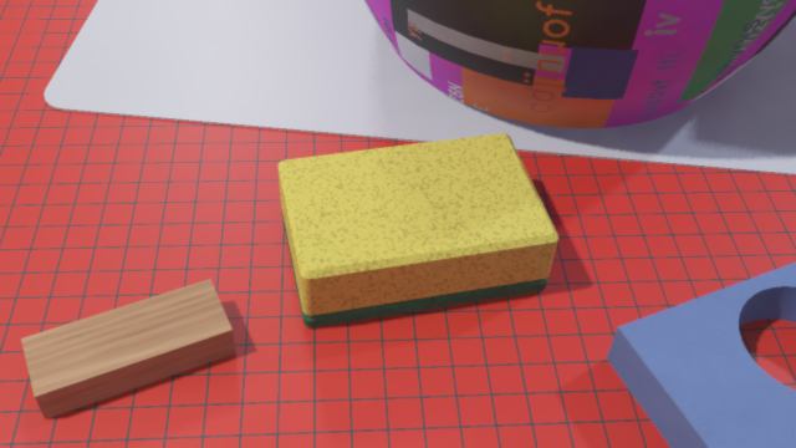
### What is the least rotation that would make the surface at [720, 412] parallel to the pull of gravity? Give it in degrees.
90

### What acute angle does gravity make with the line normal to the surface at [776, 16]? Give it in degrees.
77

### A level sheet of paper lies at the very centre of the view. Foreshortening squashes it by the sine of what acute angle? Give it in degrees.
46

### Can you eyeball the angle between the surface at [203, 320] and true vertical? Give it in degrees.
90

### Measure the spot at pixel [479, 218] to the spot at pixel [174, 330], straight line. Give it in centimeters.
10.8

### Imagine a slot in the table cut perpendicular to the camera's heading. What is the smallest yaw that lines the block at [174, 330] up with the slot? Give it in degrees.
26

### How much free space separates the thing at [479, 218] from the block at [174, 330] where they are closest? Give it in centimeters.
2.5

